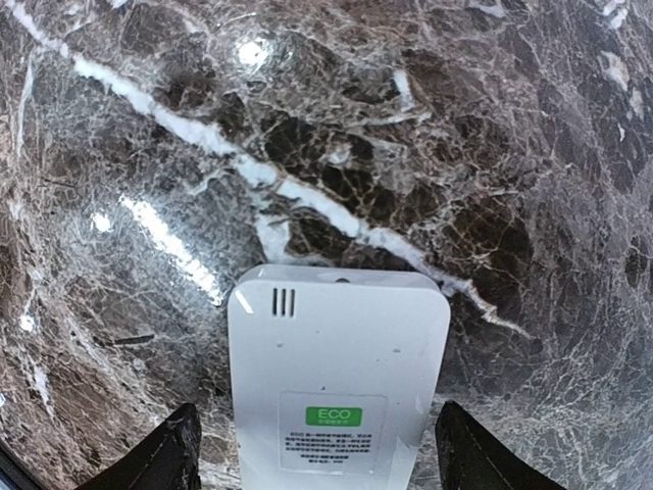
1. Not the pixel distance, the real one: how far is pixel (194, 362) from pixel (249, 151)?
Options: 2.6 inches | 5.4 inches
2.6 inches
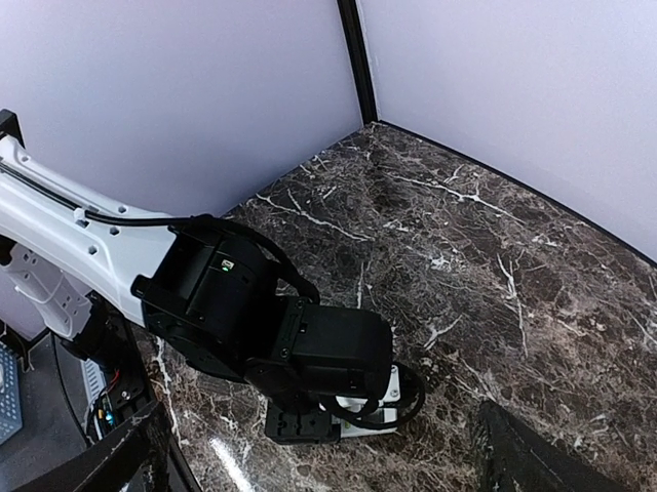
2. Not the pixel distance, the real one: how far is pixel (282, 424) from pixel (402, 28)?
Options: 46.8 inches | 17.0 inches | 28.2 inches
28.2 inches
